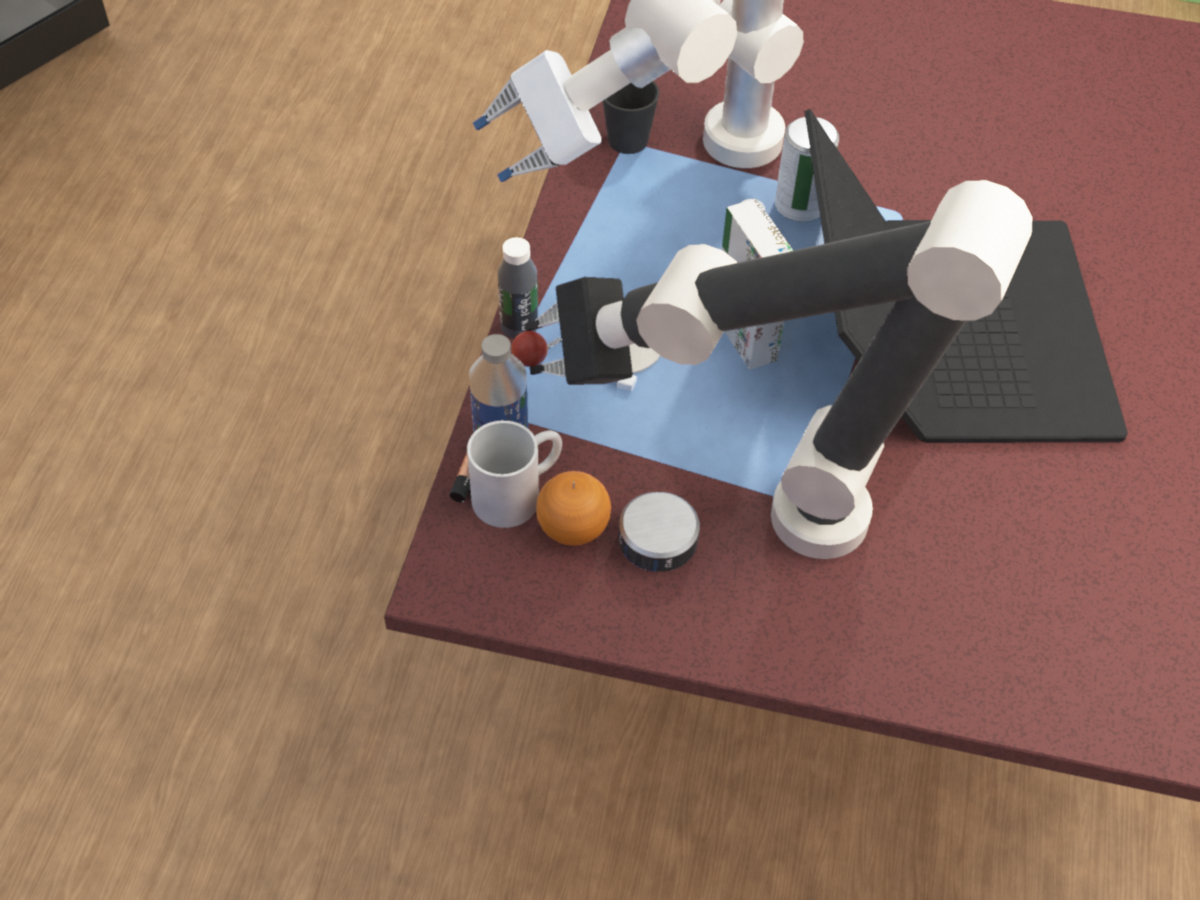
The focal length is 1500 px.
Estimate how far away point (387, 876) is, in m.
2.008
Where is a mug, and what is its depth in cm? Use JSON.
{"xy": [507, 456], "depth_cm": 163.0}
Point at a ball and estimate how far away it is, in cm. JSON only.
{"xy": [530, 348], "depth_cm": 161.8}
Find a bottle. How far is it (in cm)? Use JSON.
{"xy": [498, 385], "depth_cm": 157.7}
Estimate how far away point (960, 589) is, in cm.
157.8
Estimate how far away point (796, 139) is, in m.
1.818
